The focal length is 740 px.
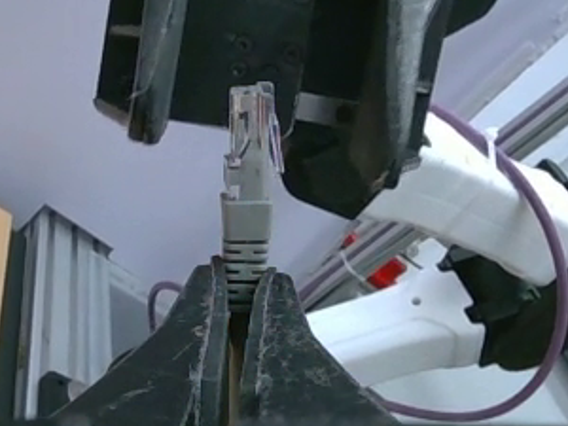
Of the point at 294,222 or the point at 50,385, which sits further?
the point at 294,222

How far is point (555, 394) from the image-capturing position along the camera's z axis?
7.384 feet

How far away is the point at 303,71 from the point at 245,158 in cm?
8.2

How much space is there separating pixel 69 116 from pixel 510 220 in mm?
443

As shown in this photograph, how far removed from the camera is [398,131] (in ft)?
0.567

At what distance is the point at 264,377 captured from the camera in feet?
0.290

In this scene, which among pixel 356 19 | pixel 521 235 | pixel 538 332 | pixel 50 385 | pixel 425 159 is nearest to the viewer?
pixel 356 19

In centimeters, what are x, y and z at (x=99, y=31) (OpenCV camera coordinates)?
(-16.7, -16.5, 66.6)

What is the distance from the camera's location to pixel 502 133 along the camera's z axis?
792 millimetres

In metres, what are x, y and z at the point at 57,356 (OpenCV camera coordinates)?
(-0.195, 0.124, 0.637)

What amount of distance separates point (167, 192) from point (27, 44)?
0.713 feet

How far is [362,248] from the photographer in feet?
2.651

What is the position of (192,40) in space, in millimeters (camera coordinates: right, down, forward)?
(-27, -52, 220)

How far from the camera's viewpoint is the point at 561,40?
2.966ft

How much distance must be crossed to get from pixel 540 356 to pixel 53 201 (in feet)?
1.634

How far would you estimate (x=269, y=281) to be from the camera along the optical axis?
0.432 ft

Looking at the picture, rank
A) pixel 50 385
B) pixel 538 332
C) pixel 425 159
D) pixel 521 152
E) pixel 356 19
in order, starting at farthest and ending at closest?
1. pixel 521 152
2. pixel 50 385
3. pixel 538 332
4. pixel 425 159
5. pixel 356 19

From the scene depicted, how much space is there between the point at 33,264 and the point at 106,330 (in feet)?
0.313

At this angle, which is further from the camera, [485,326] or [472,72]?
[472,72]

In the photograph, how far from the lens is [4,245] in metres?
0.685

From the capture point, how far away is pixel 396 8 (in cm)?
18.4

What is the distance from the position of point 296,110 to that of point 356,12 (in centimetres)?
3.3

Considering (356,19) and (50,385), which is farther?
(50,385)
